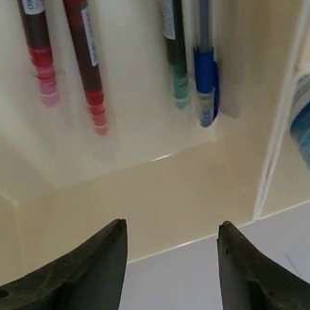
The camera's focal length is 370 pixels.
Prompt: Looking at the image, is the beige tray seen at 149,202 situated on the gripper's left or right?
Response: Left.

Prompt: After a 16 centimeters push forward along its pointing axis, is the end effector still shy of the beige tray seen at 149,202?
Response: Nope.

